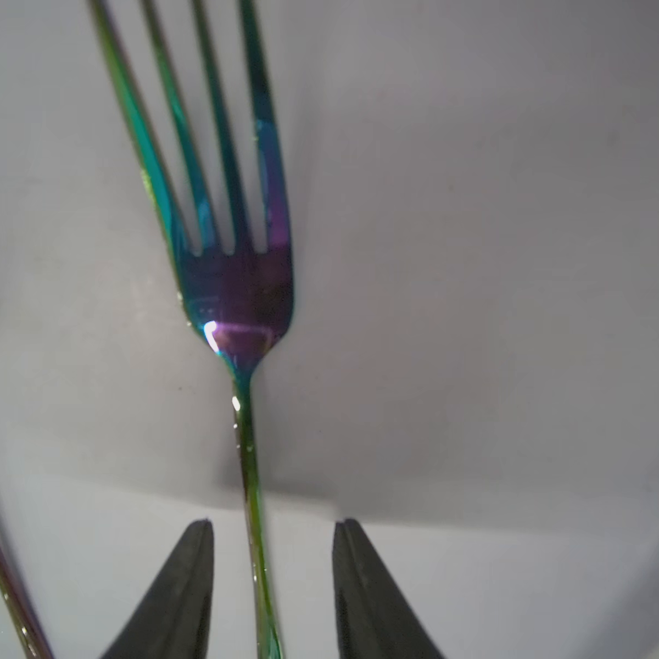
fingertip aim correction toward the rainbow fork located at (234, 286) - Left by 1.0 centimeters, up by 6.2 centimeters
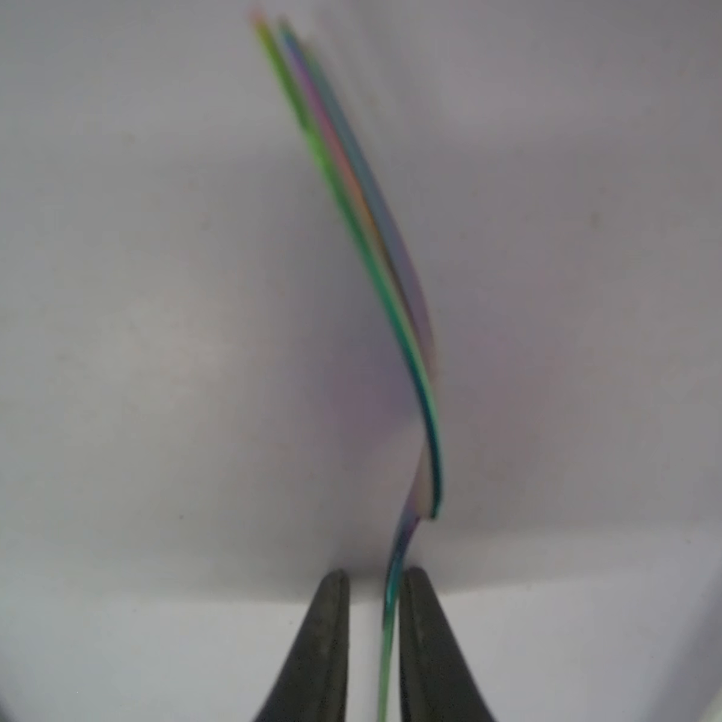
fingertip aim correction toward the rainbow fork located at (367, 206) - Left by 0.2 centimeters, up by 8.0 centimeters
